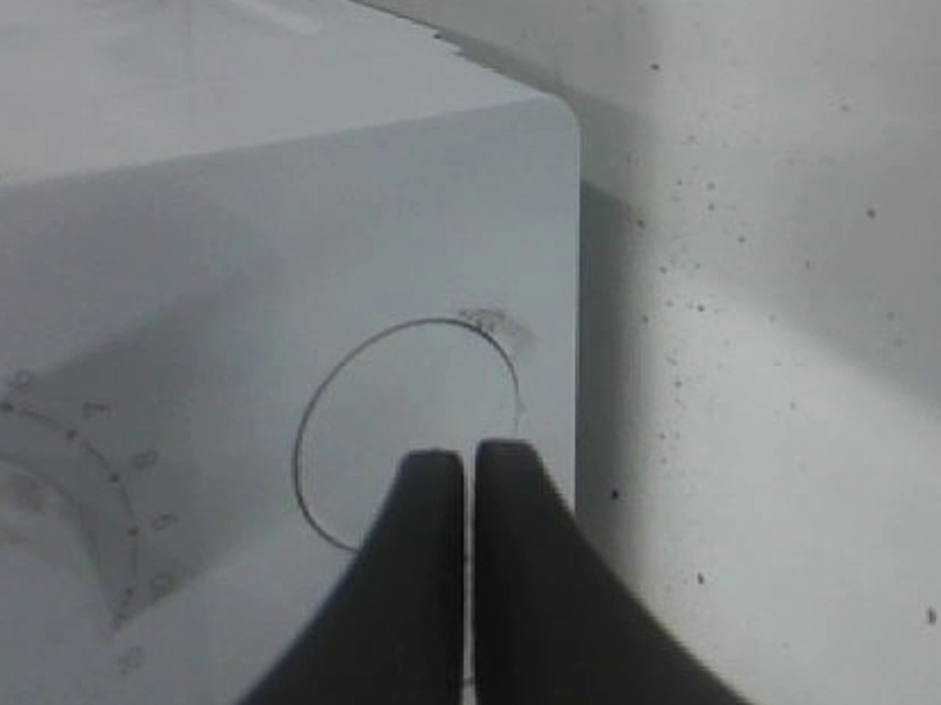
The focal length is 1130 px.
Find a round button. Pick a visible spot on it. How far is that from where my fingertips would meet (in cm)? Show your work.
Where the fingertips would meet: pixel (449, 529), depth ≈ 12.0 cm
Round button: pixel (428, 383), depth ≈ 15.1 cm
Forward = object depth − fingertip depth = 15.1 − 12.0 = 3.1 cm
Right of the fingertips ≈ -0.3 cm
Down from the fingertips ≈ -1.1 cm
Distance = √(forward² + right² + down²) = √(3.1² + (-0.3)² + (-1.1)²) = 3.3 cm
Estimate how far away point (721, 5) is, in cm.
15.0
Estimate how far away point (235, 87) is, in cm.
16.3
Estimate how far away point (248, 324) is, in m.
0.136
